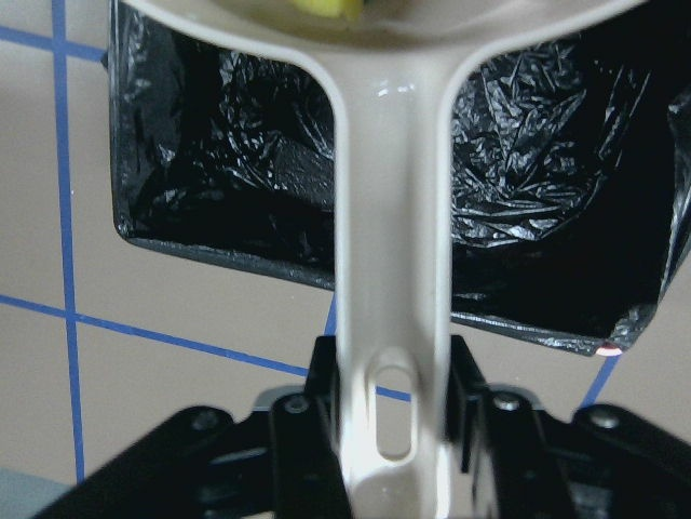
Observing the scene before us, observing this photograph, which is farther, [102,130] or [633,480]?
[102,130]

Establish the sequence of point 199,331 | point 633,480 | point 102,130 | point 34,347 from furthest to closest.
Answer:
point 34,347
point 199,331
point 102,130
point 633,480

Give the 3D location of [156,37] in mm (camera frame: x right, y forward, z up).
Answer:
(-116, 298, 132)

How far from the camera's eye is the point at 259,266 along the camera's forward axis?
1.077ft

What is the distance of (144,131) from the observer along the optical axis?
0.319m

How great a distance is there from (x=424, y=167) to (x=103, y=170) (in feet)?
1.151

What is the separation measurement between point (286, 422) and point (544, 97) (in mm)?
311

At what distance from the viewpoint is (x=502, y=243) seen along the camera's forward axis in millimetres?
364

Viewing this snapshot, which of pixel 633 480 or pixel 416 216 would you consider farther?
pixel 416 216

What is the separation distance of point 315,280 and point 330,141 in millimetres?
100

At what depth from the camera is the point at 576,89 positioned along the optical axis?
33.2 centimetres

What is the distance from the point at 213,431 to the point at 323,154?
27.3 cm

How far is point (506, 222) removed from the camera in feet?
1.192

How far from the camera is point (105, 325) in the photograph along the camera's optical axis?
1.543 feet

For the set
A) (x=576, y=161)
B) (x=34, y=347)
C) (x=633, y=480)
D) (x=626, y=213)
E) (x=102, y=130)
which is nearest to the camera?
(x=633, y=480)

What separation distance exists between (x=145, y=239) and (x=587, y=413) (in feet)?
0.969

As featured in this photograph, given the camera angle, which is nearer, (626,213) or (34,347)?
(626,213)

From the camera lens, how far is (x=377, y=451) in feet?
0.491

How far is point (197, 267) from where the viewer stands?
43.4 centimetres

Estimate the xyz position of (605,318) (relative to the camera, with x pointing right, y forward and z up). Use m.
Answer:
(0.151, 0.295, -0.036)

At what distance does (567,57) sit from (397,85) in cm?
24.4

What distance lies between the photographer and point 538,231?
1.178 feet

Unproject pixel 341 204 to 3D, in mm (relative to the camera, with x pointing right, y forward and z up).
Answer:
(-2, 142, 15)
